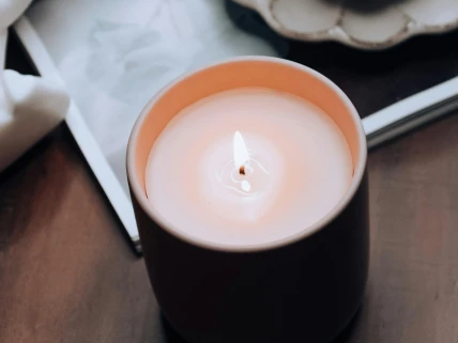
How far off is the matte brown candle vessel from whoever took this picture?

about 483 mm

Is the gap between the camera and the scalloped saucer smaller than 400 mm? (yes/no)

no

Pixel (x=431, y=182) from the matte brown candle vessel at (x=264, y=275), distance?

about 129 mm

